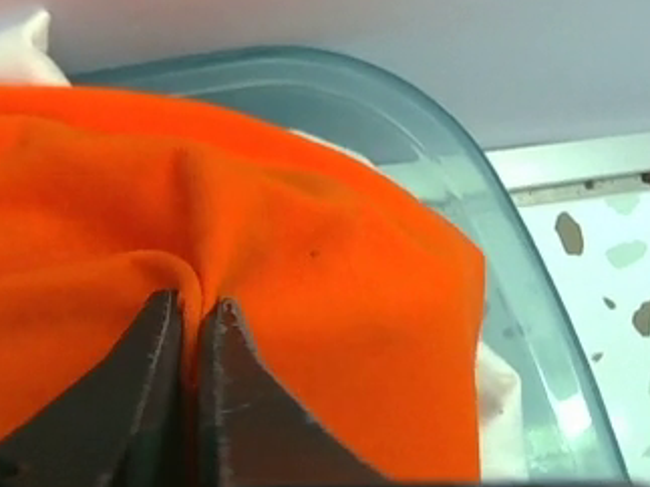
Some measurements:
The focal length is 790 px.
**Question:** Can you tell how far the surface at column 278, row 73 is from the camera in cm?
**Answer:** 26.8

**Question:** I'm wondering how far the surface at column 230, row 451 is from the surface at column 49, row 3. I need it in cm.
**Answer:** 17.6

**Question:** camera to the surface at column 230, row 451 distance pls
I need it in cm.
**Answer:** 7.8

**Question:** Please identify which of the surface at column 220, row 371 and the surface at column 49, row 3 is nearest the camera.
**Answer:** surface at column 220, row 371

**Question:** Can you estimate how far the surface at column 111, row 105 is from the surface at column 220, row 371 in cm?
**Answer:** 13.4

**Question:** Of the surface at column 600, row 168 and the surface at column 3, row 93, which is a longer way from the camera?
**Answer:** surface at column 600, row 168

